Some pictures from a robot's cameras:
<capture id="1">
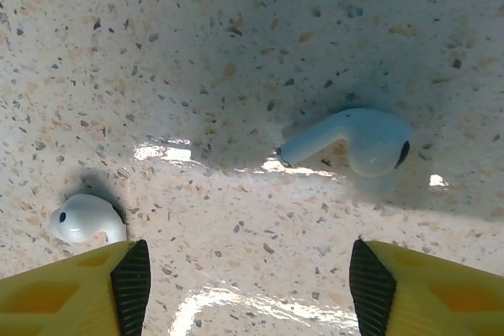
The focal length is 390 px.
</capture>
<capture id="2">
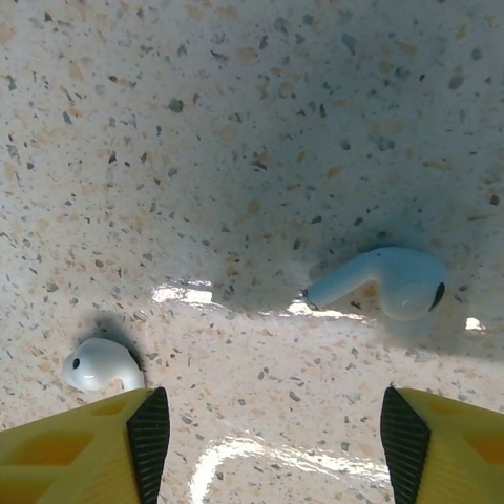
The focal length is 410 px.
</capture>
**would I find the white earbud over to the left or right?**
right

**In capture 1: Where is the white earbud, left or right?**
right

